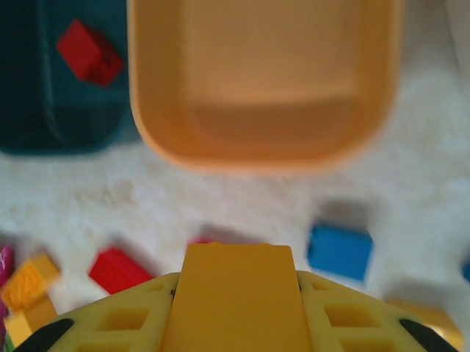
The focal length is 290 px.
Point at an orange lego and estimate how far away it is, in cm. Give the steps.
Pixel: (30, 282)
Edges: (16, 271), (41, 296)
Size in the image = √((41 - 16)² + (296 - 271)²) = 35 px
Physical size ≈ 3.7 cm
Depth = focal length · physical size / size in the image = 290 · 3.7 / 35 = 30.7 cm
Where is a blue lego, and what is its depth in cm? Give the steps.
Pixel: (338, 251)
Edges: (310, 243), (368, 258)
Size in the image = √((368 - 310)² + (258 - 243)²) = 60 px
Physical size ≈ 4.0 cm
Depth = focal length · physical size / size in the image = 290 · 4.0 / 60 = 19.3 cm
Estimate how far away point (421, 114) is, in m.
0.208
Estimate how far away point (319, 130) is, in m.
0.224
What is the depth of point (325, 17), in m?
0.216
